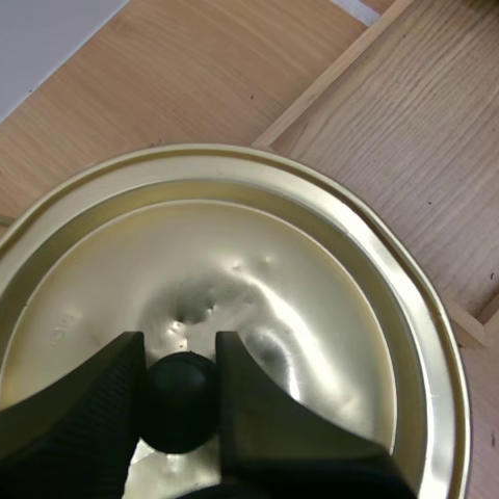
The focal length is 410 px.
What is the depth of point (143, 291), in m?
0.142
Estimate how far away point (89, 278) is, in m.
0.144
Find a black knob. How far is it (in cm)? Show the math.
Position in the image: (180, 400)
Edges: (178, 352), (178, 453)
Span in the image = 453 - 352 = 101 px
Real span ~ 2.7 cm
Distance = focal length * real span / span in the image = 410 * 2.7 / 101 = 11.0 cm
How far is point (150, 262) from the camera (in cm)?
14.4
